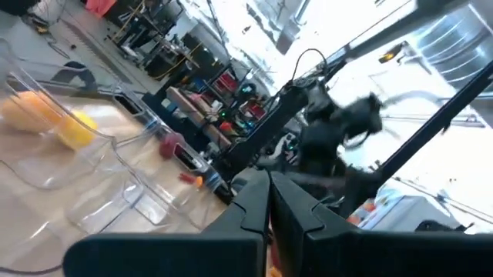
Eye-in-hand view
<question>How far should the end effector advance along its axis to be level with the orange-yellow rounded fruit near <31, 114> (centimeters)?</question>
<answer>23.0 centimetres</answer>
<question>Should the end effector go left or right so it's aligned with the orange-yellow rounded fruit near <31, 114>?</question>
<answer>left</answer>
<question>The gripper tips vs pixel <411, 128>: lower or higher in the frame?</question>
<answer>lower</answer>
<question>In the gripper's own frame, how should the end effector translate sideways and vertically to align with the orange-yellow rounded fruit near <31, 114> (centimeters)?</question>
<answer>left: 30.5 centimetres / down: 2.6 centimetres</answer>
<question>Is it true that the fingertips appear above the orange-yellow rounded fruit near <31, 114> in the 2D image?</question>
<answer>no</answer>
